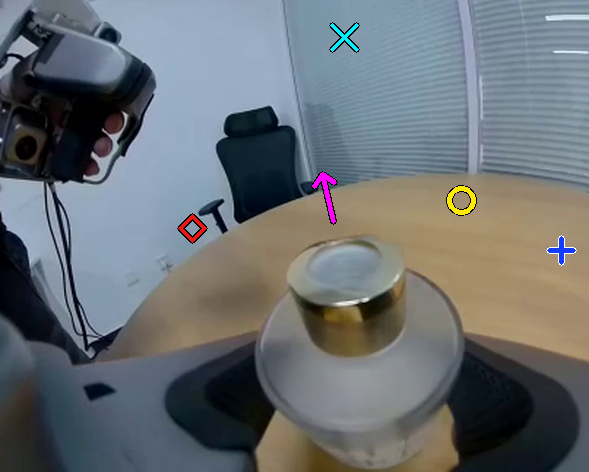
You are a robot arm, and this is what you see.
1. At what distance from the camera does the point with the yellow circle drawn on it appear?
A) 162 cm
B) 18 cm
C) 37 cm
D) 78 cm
C
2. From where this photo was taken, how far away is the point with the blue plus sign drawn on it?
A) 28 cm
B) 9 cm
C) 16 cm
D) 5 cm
C
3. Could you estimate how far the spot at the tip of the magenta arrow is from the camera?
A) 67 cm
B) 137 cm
B
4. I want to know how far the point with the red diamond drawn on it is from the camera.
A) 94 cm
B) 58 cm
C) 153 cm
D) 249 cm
C
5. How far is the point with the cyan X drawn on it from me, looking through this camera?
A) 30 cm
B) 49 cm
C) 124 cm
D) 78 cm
D
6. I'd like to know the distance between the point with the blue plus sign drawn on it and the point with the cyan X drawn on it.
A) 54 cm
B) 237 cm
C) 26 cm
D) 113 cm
D
